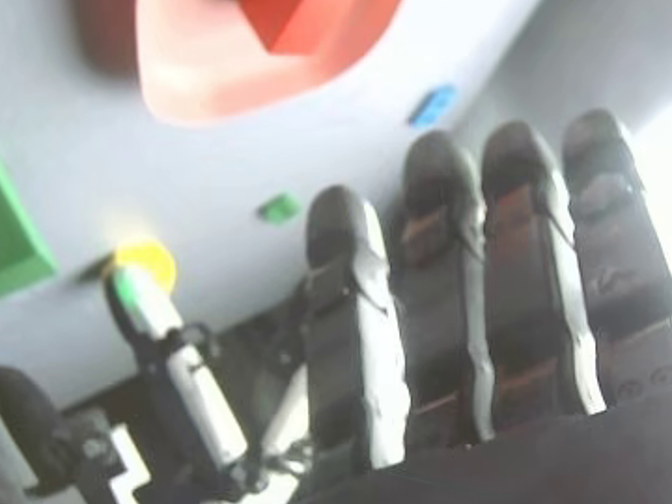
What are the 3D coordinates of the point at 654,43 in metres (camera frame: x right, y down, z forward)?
(0.218, -0.143, 0.424)

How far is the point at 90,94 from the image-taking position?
0.31m

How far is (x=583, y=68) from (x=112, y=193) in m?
0.35

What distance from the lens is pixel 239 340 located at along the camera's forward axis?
88.1 cm

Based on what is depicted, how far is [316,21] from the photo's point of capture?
0.935 feet

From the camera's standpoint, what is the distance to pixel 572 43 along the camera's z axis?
0.48m

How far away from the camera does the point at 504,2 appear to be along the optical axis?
43.9 centimetres

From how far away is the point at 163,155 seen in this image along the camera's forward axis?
15.42 inches

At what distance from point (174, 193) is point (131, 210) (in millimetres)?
29

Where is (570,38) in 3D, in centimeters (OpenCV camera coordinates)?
(17.6, -16.0, 47.4)

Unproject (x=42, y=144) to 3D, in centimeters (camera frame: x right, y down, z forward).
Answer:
(-13.7, -4.9, 32.5)

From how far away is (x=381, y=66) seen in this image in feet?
1.40

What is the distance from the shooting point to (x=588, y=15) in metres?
0.45

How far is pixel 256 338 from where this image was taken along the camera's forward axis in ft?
2.90
